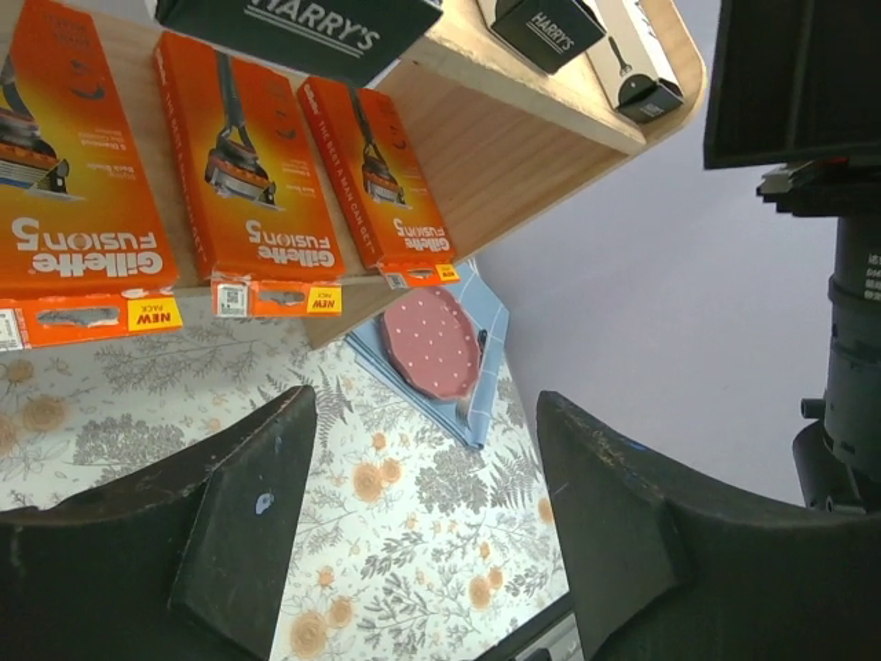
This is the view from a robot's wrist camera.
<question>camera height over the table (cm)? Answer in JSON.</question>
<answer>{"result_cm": 50.4}</answer>
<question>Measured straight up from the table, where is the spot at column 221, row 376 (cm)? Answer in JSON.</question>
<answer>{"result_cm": 0.0}</answer>
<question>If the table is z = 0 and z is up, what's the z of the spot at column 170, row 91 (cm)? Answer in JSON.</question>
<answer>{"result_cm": 23.1}</answer>
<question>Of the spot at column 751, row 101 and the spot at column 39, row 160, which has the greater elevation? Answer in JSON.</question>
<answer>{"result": "spot at column 751, row 101"}</answer>
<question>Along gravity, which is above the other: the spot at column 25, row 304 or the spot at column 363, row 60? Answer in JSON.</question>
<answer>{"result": "spot at column 363, row 60"}</answer>
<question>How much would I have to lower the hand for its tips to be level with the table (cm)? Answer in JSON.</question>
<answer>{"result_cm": 40.5}</answer>
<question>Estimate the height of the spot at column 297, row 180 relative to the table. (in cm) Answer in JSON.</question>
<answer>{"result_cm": 23.8}</answer>
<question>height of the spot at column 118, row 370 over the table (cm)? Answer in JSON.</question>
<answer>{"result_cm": 0.0}</answer>
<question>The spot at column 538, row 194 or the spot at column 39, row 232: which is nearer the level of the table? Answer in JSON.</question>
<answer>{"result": "spot at column 39, row 232"}</answer>
